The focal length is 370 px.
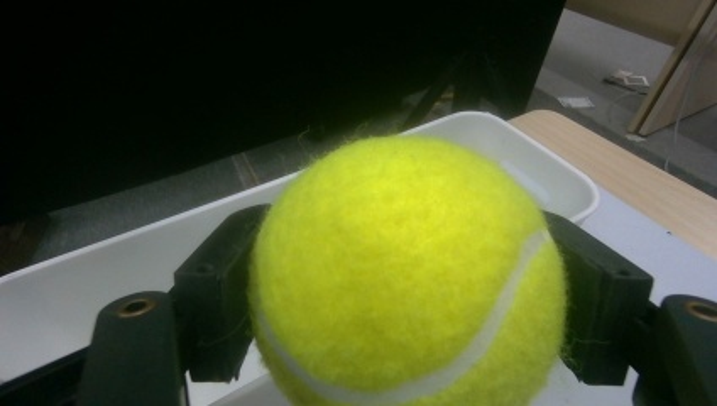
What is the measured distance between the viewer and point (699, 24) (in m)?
1.200

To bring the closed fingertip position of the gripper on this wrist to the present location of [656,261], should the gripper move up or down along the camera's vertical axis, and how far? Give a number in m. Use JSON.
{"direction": "down", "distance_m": 0.036}

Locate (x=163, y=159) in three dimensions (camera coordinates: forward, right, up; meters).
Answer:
(1.053, -0.560, 0.123)

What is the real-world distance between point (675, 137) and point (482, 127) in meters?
1.714

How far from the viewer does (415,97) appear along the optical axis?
158.5cm

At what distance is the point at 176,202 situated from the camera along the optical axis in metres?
1.257

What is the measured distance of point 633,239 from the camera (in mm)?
280

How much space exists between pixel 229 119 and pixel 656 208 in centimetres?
101.1

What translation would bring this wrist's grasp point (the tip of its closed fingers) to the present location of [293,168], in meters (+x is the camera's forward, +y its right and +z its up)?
(1.254, -0.248, 0.134)

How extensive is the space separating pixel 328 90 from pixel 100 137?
645 millimetres

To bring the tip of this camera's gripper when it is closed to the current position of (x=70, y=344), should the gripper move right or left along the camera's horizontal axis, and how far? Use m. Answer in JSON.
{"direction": "left", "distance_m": 0.153}

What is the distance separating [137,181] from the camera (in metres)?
1.063

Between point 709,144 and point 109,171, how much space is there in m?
2.090

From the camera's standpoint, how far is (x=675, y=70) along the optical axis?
4.222 ft

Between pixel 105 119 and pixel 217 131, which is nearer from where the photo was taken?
pixel 105 119

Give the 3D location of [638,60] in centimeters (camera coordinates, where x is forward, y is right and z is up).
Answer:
(190.3, 146.4, 74.5)

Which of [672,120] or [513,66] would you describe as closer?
[513,66]

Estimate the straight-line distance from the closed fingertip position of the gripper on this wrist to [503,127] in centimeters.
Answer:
14.4

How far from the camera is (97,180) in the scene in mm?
1001

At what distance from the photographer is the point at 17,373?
0.176 metres

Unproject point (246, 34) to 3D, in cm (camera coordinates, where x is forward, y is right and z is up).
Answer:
(93.0, -28.4, 42.7)

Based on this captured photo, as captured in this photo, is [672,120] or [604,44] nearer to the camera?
[672,120]

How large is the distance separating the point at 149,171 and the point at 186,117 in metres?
0.204

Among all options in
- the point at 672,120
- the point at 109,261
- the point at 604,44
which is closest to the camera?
the point at 109,261

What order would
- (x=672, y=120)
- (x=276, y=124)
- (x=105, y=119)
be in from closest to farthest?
1. (x=105, y=119)
2. (x=276, y=124)
3. (x=672, y=120)

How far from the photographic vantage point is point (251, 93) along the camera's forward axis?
1047 millimetres
